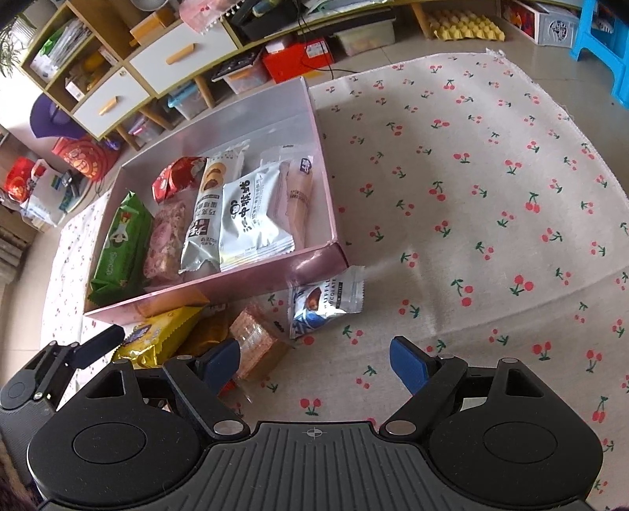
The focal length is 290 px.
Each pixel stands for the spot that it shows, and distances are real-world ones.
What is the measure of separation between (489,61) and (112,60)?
129.1 cm

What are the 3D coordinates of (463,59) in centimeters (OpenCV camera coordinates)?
(16.8, -24.0, 23.6)

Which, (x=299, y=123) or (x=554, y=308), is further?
(x=299, y=123)

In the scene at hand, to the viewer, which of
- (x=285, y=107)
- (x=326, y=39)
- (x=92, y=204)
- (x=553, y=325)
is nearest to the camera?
(x=553, y=325)

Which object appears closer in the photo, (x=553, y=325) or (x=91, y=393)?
(x=91, y=393)

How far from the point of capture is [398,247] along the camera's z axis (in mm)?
193

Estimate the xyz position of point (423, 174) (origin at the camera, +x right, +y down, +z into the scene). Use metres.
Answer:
(0.084, -0.075, 0.208)

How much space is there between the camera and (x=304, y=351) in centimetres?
18.8

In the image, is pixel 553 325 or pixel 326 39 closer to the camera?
pixel 553 325

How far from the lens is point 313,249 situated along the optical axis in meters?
0.162

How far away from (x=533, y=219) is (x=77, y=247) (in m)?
0.585

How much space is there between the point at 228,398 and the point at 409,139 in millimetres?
253

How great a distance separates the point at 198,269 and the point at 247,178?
7.9 centimetres

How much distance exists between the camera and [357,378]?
170 millimetres

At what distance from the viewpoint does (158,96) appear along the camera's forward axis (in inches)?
33.80

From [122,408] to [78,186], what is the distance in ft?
6.033

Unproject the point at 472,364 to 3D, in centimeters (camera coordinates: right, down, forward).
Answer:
(9.2, 5.5, 14.9)

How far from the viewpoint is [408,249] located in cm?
19.0

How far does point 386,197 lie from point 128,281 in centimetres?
22.6

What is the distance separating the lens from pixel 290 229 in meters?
0.184

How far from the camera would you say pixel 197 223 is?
21.8 centimetres

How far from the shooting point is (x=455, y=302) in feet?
0.547

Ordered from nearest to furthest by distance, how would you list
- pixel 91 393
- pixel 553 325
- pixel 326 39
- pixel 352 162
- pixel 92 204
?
pixel 91 393 < pixel 553 325 < pixel 352 162 < pixel 92 204 < pixel 326 39
